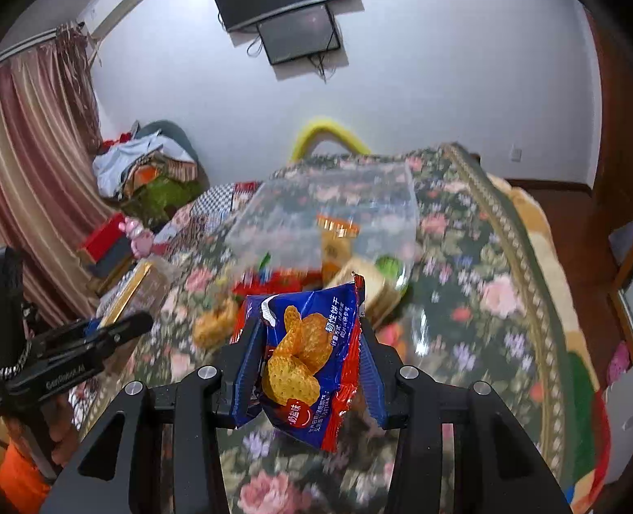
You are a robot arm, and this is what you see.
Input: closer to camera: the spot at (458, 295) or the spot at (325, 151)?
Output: the spot at (458, 295)
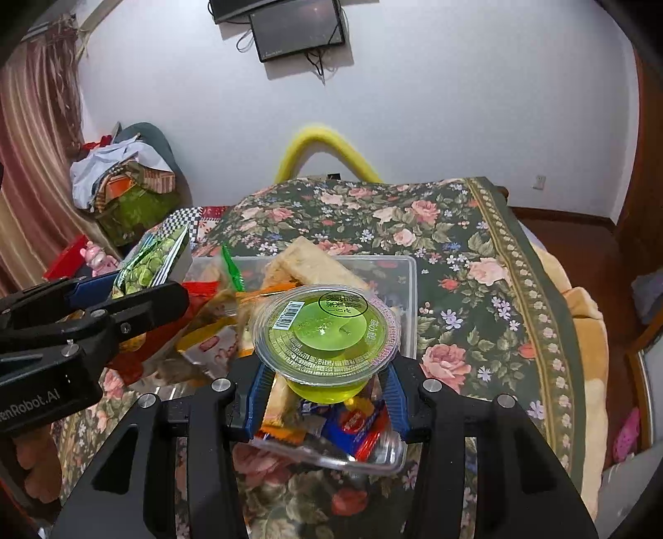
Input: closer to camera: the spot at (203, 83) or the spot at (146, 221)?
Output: the spot at (203, 83)
